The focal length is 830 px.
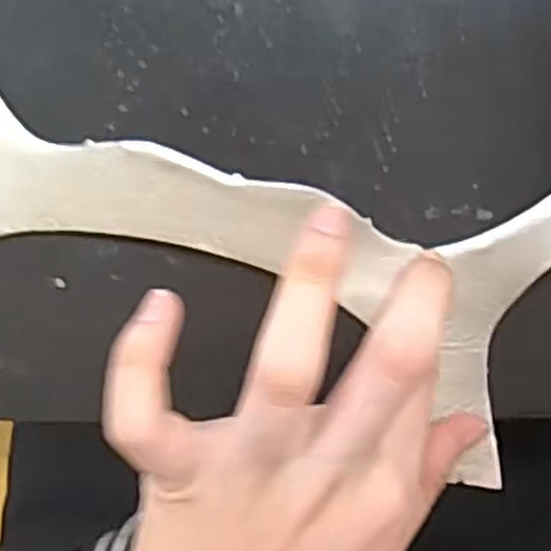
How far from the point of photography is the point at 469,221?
0.919ft

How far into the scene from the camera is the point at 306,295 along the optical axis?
21.0 cm

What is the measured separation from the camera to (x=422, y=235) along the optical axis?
0.920 ft

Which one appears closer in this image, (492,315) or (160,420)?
(160,420)

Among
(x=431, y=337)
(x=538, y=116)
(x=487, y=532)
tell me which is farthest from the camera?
(x=487, y=532)

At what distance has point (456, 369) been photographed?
289mm

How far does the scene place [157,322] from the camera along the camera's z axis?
0.220m

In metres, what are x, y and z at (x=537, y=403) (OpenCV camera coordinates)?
(0.092, 0.044, 0.293)

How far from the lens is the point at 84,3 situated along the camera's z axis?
0.838ft

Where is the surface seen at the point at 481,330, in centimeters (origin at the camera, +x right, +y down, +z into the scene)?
(7.1, 1.9, 28.5)

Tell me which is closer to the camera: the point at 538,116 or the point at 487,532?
the point at 538,116

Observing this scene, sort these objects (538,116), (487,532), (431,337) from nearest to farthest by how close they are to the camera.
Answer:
(431,337) < (538,116) < (487,532)

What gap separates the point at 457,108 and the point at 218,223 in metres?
0.088

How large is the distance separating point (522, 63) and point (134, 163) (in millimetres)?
131

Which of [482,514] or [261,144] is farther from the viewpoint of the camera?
[482,514]

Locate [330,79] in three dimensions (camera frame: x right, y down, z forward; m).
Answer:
(0.018, -0.064, 0.268)

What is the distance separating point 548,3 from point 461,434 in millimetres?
143

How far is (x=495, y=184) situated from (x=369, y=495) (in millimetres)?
112

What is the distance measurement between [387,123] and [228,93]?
53mm

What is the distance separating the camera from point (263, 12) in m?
0.262

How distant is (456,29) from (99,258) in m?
0.139

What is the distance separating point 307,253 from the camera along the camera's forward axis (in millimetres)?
211

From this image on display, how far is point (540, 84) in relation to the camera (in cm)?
26.9
